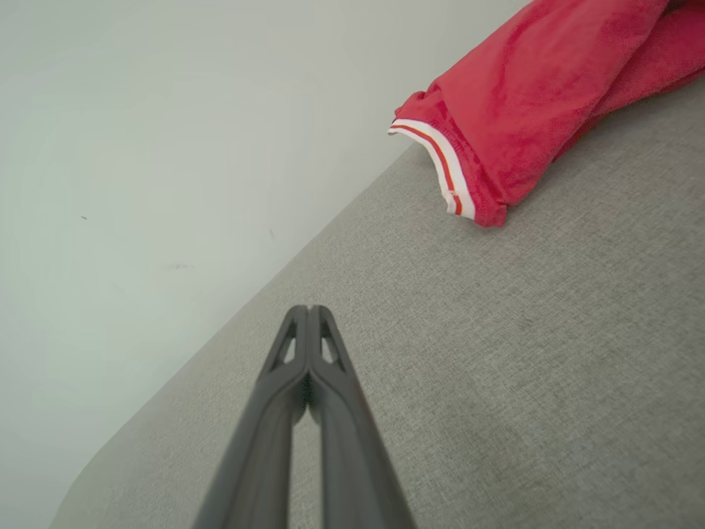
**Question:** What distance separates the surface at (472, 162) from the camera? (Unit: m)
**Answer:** Approximately 0.208 meters.

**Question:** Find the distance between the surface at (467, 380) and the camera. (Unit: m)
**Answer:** 0.195 meters.

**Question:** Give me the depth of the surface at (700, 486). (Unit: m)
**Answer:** It's about 0.121 meters away.

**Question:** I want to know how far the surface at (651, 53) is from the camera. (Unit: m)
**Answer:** 0.194 meters or so.

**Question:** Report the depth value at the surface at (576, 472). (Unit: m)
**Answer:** 0.144 meters or so.

